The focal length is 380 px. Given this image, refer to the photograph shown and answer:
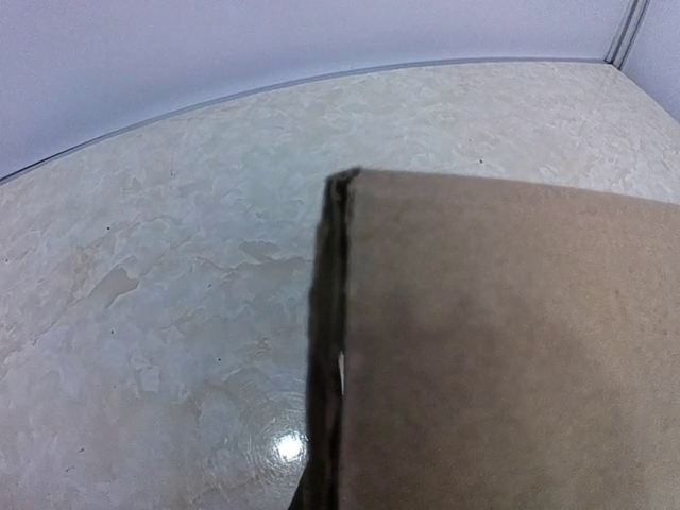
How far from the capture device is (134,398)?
0.632 feet

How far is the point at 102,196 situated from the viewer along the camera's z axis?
0.933 feet

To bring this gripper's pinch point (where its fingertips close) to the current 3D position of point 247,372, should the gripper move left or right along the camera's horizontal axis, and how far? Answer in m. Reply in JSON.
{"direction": "left", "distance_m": 0.056}

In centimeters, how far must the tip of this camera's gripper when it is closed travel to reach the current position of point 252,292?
15.6

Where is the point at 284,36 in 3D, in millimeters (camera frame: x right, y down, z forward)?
(-62, -239, 359)

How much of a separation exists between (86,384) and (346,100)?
0.336 m

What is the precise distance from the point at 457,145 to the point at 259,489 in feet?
1.018

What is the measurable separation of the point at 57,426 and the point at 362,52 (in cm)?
47.3

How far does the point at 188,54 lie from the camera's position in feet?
1.098

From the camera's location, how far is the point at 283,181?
29.1cm

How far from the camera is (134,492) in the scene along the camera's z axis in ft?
0.528

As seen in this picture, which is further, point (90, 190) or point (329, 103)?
point (329, 103)

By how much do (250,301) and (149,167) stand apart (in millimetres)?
173

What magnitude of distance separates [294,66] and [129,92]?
0.191m

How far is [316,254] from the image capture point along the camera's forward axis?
0.830 feet

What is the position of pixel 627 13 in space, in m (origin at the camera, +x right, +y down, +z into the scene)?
(0.524, -0.444, 0.441)

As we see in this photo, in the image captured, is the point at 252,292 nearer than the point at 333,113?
Yes

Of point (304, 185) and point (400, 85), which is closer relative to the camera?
point (304, 185)

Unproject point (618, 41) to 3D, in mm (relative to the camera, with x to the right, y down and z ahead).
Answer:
(529, -407, 494)

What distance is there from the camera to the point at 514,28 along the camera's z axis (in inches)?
17.09

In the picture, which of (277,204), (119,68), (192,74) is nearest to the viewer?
(277,204)

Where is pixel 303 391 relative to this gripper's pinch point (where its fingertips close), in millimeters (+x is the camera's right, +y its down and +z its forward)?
(-22, 26, 107)

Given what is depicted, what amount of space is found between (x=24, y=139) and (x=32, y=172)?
5.3 centimetres

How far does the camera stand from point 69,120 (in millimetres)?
327

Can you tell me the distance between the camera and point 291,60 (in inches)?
15.21

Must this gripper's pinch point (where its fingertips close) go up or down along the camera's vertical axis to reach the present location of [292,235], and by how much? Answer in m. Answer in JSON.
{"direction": "up", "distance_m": 0.065}

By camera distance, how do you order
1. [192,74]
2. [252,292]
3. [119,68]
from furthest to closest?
[192,74] > [119,68] > [252,292]
